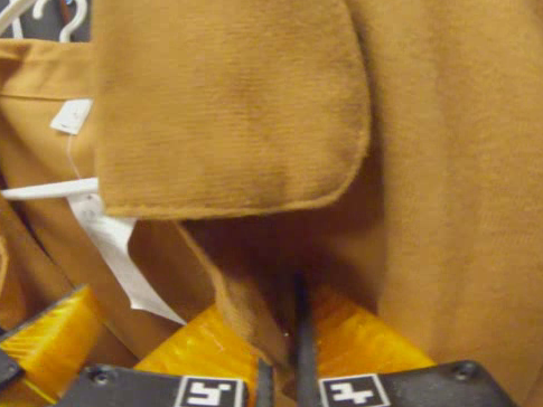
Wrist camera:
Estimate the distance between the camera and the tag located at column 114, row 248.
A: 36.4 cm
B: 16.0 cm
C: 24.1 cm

B

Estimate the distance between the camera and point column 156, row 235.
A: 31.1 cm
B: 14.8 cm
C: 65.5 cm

B

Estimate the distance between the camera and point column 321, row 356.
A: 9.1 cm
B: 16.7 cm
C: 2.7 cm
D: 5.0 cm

A

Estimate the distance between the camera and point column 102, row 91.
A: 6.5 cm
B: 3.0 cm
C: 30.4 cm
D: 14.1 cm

A

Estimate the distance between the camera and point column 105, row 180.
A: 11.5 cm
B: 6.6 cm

B

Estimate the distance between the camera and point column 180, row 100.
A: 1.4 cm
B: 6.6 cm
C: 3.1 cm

B

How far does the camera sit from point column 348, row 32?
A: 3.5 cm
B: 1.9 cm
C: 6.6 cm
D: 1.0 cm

C

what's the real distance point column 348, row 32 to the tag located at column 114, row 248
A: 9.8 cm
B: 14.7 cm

B

